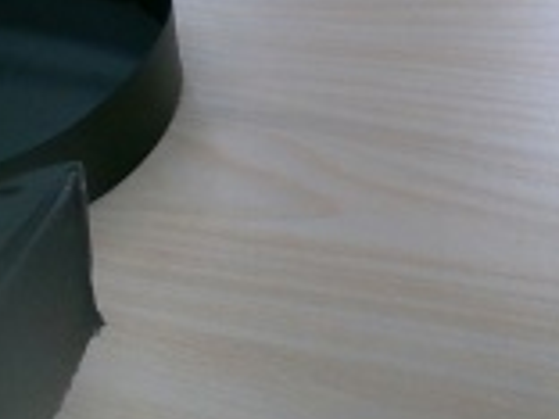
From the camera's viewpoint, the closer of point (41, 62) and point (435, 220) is point (435, 220).
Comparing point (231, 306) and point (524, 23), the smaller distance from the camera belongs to point (231, 306).
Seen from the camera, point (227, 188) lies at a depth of 0.244 meters.
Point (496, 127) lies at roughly 0.258 meters from the camera.
